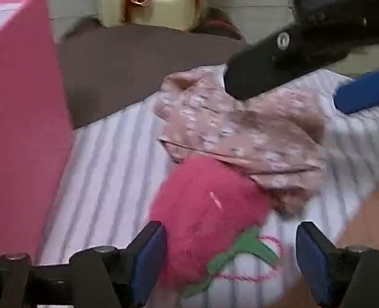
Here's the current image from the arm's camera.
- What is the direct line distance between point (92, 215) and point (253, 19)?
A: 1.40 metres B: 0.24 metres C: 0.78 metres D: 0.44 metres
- C
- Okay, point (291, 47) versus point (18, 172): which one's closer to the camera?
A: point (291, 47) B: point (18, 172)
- A
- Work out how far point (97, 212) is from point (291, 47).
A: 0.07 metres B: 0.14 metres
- B
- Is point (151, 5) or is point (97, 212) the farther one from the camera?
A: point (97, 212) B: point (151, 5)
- B
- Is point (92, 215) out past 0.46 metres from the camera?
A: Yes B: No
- B
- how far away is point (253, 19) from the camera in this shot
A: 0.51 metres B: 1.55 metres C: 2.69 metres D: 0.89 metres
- D
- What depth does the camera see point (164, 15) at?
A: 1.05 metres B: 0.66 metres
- B
